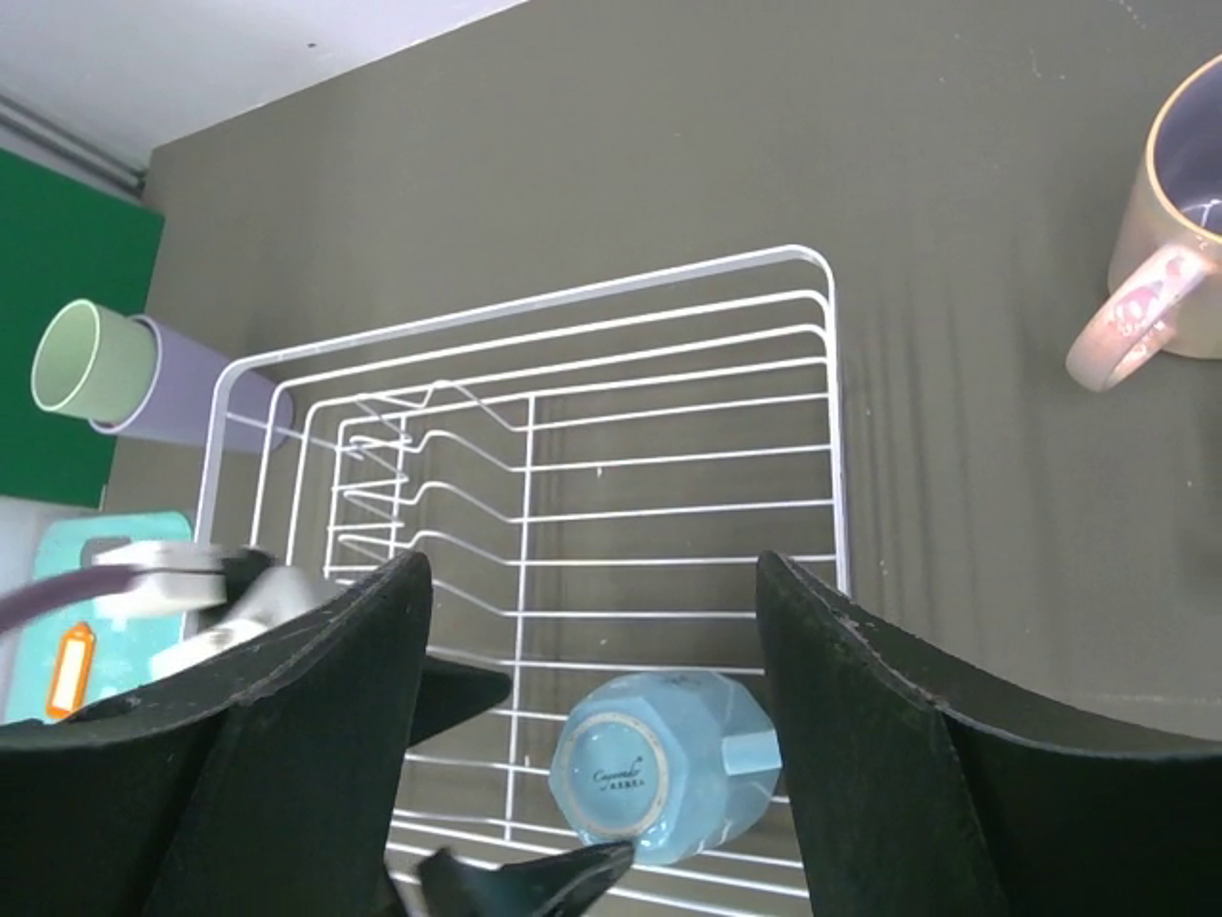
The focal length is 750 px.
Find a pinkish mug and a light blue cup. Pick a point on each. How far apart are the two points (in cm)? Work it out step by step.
Pinkish mug: at (1165, 276), depth ~ 27.7 cm
Light blue cup: at (669, 755), depth ~ 28.6 cm
Offset across the image ~ 26.0 cm
Depth offset = 28.6 - 27.7 = 0.9 cm
Distance = sqrt(offset across the image**2 + depth offset**2) = sqrt(26.0**2 + 0.9**2) = 26.0 cm
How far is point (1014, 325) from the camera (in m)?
0.390
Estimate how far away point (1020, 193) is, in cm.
40.3
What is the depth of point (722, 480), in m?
0.443
